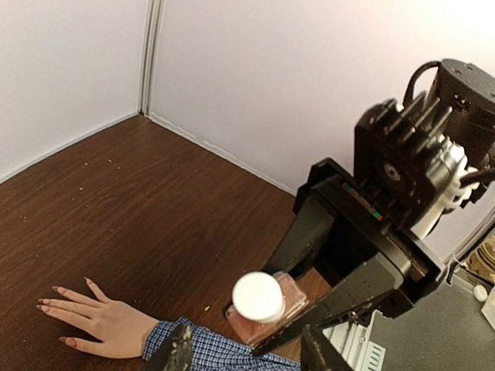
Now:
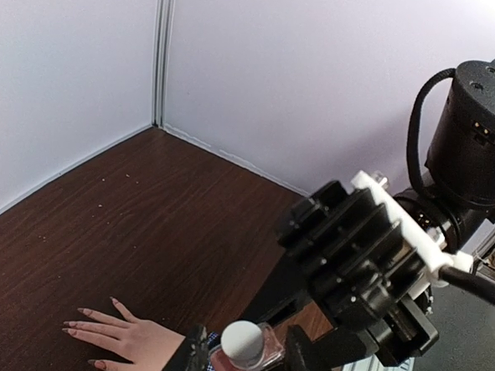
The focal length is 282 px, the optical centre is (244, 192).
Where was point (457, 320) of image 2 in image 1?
[431, 320]
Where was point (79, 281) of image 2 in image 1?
[55, 261]
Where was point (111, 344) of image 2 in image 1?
[83, 323]
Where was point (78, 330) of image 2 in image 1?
[51, 307]
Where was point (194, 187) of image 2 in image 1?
[174, 175]
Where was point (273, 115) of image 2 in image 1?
[256, 108]
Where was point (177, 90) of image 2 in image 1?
[165, 79]
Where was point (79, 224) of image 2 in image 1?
[60, 206]
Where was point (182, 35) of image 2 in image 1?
[172, 26]
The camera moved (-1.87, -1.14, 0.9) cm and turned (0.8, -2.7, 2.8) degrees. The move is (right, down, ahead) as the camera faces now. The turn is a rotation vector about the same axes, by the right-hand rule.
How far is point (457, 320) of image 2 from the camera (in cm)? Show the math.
Same point in image 1: (431, 320)
Lens distortion: too large to triangulate
Depth by eye ≈ 44.1 cm
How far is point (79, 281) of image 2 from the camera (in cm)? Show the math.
Same point in image 1: (55, 261)
Lens distortion: too large to triangulate
Depth by eye ≈ 39.8 cm
